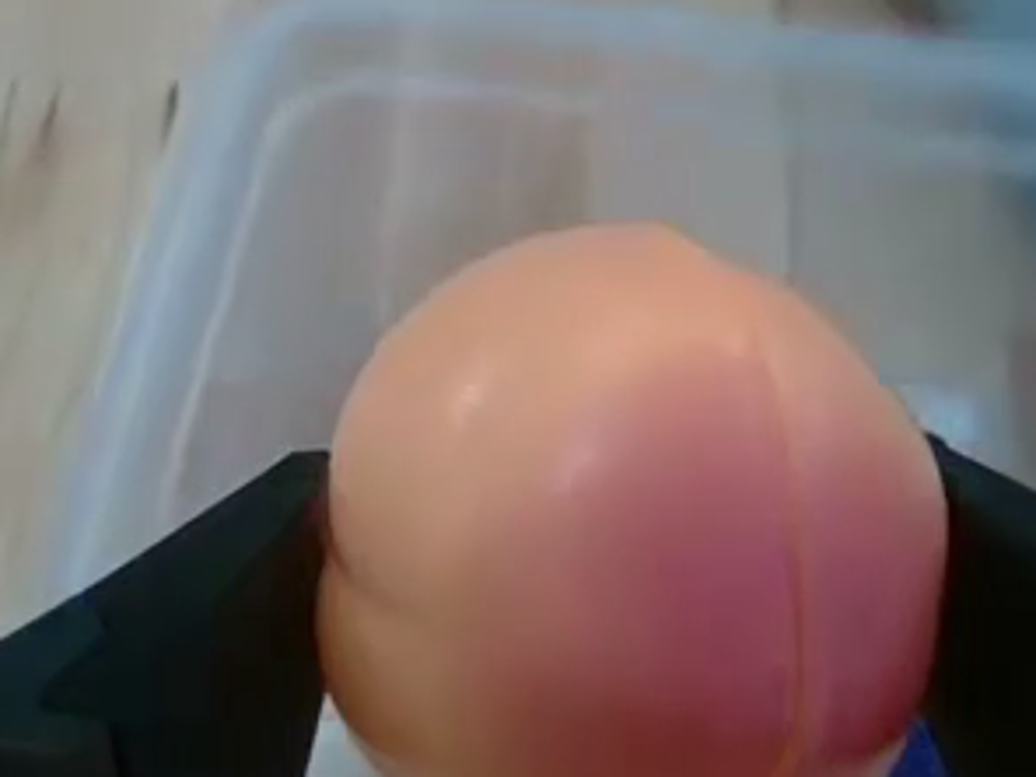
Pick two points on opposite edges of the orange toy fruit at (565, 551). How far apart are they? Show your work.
True span ≈ 4.5 cm
Endpoints: (331, 523), (936, 596)
Span in the image = √((936 − 331)² + (596 − 523)²) = 609 px
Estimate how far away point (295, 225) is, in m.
0.242
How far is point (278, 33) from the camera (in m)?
0.178
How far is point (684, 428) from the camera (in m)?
0.076
